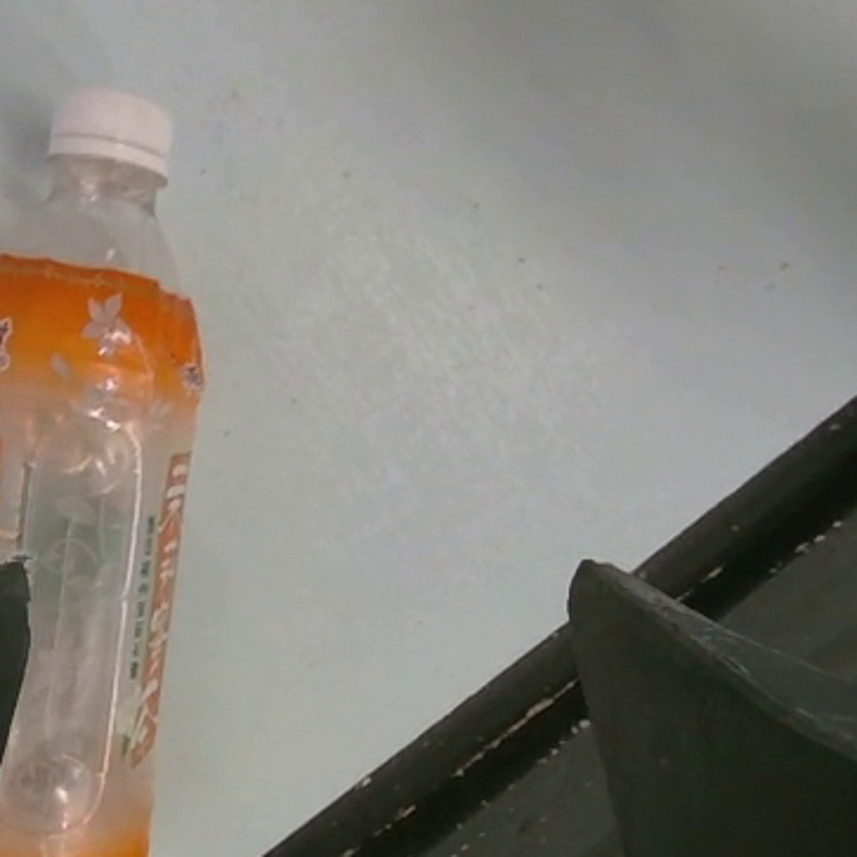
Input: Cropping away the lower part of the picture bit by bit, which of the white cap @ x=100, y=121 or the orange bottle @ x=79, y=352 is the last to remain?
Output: the white cap
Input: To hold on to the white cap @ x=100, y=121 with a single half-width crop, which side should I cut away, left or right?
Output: right
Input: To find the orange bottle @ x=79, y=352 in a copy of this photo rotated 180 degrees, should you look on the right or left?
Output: right
